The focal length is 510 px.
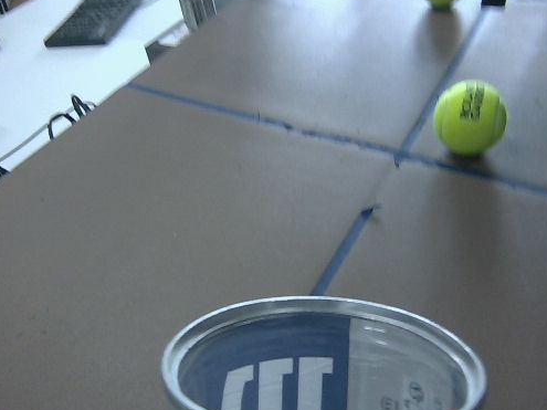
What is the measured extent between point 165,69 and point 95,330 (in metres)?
0.433

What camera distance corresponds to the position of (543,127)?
535 mm

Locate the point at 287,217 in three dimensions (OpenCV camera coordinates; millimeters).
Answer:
(14, 12, 489)

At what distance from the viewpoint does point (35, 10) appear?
4.147 feet

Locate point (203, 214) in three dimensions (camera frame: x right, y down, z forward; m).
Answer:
(-0.068, 0.010, 0.506)

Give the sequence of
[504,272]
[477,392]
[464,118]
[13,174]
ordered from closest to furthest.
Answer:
[477,392] → [504,272] → [464,118] → [13,174]

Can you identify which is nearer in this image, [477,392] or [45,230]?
[477,392]

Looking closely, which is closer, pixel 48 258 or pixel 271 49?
pixel 48 258

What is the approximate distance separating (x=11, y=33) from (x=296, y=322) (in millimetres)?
1229

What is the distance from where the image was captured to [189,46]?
2.547 ft

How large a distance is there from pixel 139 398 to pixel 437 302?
0.767ft

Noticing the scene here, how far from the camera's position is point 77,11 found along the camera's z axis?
3.838 ft

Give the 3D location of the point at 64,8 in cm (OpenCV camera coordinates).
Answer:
(-50.8, -47.9, 124.9)

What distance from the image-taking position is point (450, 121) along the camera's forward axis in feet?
1.620

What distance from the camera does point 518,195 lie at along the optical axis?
469 mm

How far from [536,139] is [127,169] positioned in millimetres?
435

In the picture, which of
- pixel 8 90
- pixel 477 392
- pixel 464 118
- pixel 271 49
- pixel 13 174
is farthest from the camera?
pixel 8 90

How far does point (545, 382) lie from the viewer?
342 millimetres

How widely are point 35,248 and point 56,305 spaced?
83 mm

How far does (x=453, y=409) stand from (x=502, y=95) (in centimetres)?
48.5

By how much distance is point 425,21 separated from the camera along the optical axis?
73.9 centimetres

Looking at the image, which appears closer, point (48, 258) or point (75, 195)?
point (48, 258)

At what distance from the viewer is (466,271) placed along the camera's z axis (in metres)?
0.416
